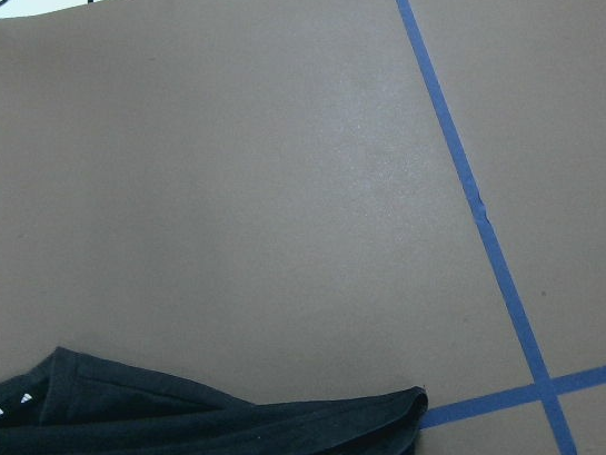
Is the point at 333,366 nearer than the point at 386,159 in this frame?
Yes

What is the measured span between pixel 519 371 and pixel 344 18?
0.31 metres

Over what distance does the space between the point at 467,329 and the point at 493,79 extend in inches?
7.78

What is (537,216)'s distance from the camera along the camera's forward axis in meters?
0.35

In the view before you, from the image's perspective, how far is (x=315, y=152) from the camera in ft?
1.26

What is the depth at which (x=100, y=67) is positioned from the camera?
1.429 ft

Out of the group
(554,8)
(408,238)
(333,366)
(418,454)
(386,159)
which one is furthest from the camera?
(554,8)

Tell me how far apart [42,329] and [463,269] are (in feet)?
0.93

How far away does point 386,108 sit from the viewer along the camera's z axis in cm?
39.3

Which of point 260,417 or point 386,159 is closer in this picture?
point 260,417

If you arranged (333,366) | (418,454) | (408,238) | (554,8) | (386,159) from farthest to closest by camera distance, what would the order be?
(554,8) → (386,159) → (408,238) → (333,366) → (418,454)

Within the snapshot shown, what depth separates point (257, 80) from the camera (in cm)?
41.6

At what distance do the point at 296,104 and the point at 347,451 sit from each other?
25.2 cm

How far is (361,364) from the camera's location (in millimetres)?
321

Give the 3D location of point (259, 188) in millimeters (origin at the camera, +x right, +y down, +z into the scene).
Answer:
(-31, -28, 377)

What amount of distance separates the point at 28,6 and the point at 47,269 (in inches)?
16.37

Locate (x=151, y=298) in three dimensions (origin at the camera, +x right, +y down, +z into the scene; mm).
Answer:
(-102, 48, 351)

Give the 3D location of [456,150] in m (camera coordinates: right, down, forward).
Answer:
(0.112, -0.056, 0.373)

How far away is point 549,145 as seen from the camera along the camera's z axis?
36.7 centimetres

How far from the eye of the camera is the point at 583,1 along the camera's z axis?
415mm

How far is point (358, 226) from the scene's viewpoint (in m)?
0.36

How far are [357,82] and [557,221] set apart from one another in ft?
0.59

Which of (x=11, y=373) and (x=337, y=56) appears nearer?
(x=11, y=373)
